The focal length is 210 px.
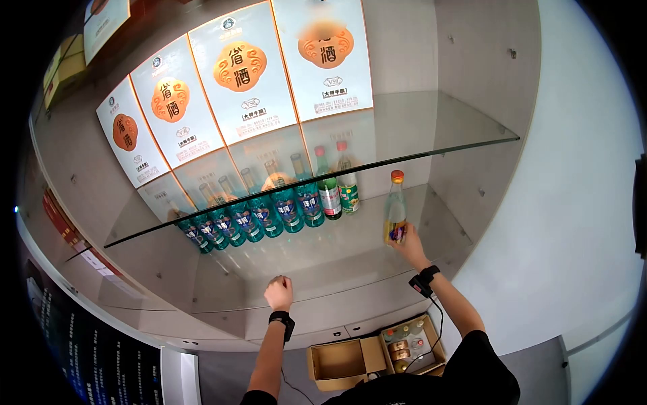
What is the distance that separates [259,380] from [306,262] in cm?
64.7

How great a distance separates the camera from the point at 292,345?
45.43 inches

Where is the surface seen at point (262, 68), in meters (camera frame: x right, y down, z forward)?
(-0.139, -0.267, 0.319)

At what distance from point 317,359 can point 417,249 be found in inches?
47.86

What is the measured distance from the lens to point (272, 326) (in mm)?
426

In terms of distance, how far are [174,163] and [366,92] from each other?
48.9cm

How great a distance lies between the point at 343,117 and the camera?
43.7cm

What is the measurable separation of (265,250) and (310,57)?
701 millimetres

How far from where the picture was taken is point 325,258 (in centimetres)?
91.3

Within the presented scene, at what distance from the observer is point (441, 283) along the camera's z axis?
1.343 feet

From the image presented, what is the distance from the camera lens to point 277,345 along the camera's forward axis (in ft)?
1.22

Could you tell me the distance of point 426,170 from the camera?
82.5cm

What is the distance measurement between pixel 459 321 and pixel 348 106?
0.53 metres

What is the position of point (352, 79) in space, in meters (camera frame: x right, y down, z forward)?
(0.037, -0.263, 0.373)

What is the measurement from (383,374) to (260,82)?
5.152ft

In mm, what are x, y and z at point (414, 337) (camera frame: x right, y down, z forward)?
(541, 881, 1116)

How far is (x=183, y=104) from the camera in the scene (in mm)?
312

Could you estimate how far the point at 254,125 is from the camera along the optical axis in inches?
15.60

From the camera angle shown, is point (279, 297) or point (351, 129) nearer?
point (351, 129)
